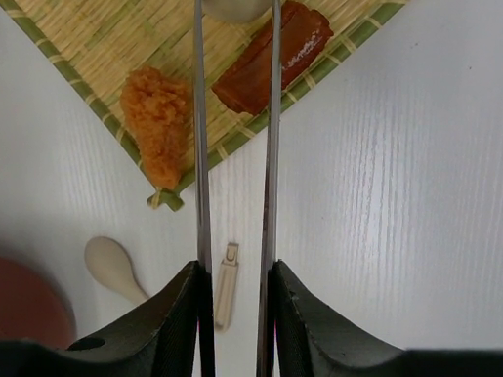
At its longest, the beige spoon at (106,260) measures roughly 5 centimetres.
